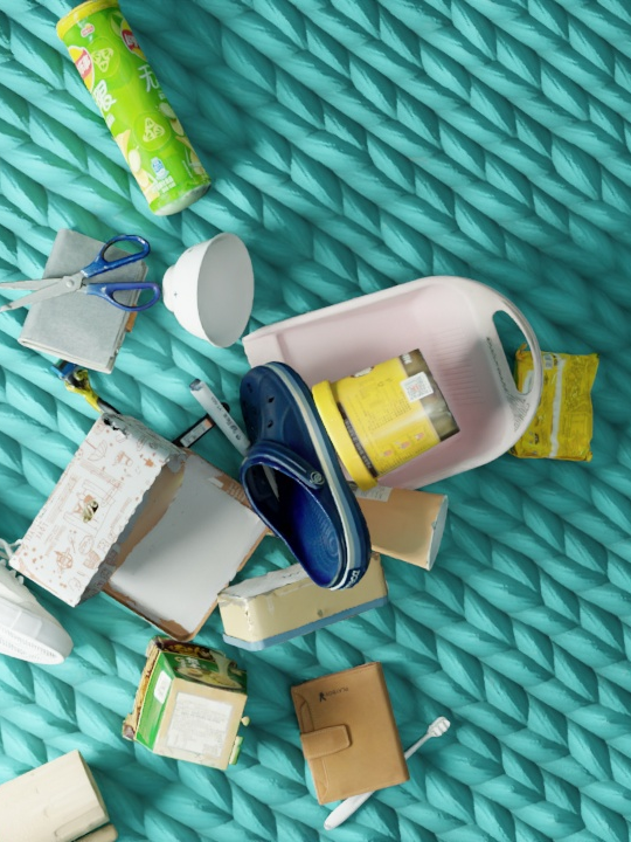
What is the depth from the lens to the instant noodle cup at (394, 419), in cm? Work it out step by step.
Opposite edges: (331, 441), (441, 393)
Physical size across the view ≈ 12.0 cm
Size in the image = √((441 - 331)² + (441 - 393)²) = 120 px
Focal length ≈ 1070 px
Depth = focal length × physical size / size in the image = 1070 × 12.0 / 120 = 107.0 cm
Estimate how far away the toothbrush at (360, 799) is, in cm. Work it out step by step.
Opposite edges: (324, 829), (448, 718)
Physical size across the view ≈ 18.3 cm
Size in the image = √((448 - 324)² + (829 - 718)²) = 166 px
Depth = focal length × physical size / size in the image = 1070 × 18.3 / 166 = 118.0 cm
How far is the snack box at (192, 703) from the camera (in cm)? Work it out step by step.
Opposite edges: (138, 688), (247, 719)
Physical size across the view ≈ 11.7 cm
Size in the image = √((247 - 138)² + (719 - 688)²) = 113 px
Depth = focal length × physical size / size in the image = 1070 × 11.7 / 113 = 110.8 cm
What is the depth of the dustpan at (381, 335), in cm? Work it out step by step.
Opposite edges: (250, 368), (497, 292)
Physical size across the view ≈ 27.0 cm
Size in the image = √((497 - 250)² + (368 - 292)²) = 258 px
Depth = focal length × physical size / size in the image = 1070 × 27.0 / 258 = 112.0 cm
